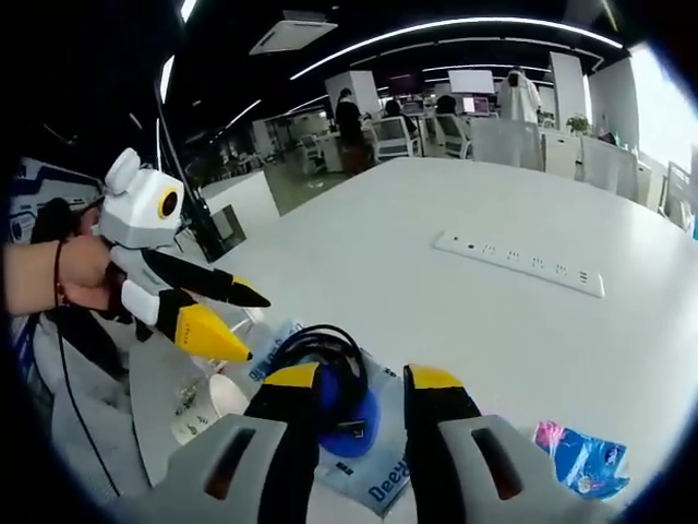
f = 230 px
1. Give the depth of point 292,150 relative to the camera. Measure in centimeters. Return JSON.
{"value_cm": 476.4}
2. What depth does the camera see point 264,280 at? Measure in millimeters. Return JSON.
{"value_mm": 392}
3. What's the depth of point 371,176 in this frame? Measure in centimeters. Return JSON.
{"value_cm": 77.9}
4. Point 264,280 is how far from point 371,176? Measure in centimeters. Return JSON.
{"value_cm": 56.2}
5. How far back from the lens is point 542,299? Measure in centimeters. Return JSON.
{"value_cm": 22.2}
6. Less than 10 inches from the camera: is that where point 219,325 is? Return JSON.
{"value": true}
